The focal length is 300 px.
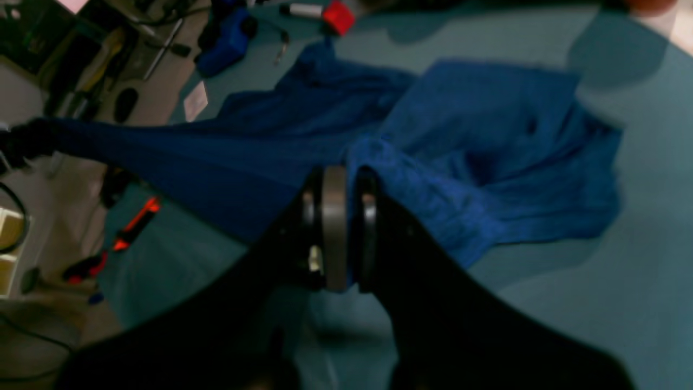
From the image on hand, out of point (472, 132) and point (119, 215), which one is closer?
point (472, 132)

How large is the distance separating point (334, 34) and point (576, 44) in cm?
29.4

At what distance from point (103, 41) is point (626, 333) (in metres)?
1.564

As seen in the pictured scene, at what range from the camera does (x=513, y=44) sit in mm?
284

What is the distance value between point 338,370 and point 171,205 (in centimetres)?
40.4

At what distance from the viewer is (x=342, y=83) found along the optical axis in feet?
1.203

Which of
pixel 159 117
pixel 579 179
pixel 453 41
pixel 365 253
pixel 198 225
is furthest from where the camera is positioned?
pixel 159 117

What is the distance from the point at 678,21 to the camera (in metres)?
0.221

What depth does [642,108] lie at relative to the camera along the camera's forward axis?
21.6 centimetres

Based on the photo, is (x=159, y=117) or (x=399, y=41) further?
(x=159, y=117)

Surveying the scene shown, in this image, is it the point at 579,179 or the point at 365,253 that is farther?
the point at 579,179

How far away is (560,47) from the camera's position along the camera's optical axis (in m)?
0.260

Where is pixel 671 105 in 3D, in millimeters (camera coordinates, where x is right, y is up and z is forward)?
(232, 64, 208)

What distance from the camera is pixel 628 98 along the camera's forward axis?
22.2cm

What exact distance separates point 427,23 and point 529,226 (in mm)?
266

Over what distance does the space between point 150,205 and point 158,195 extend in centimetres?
2.2

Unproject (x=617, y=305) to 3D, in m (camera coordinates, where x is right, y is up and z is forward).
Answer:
(0.174, -0.070, 0.188)

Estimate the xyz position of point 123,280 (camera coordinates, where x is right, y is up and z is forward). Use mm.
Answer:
(-380, -144, 501)

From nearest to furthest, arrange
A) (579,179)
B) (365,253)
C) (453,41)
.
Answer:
(365,253), (579,179), (453,41)

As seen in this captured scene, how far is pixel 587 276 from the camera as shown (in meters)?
0.201

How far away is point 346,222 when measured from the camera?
0.093 meters

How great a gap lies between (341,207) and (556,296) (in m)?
0.198

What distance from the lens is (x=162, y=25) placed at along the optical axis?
0.837 m
